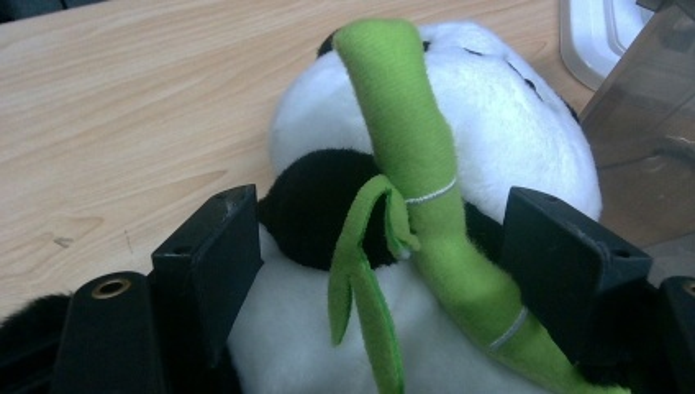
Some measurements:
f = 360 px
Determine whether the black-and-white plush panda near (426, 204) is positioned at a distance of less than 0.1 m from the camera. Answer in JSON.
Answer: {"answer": true}
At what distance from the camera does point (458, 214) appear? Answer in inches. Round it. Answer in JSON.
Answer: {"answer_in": 3}
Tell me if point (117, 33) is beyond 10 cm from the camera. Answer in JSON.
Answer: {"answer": true}
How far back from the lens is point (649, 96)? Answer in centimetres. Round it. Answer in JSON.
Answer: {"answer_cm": 16}
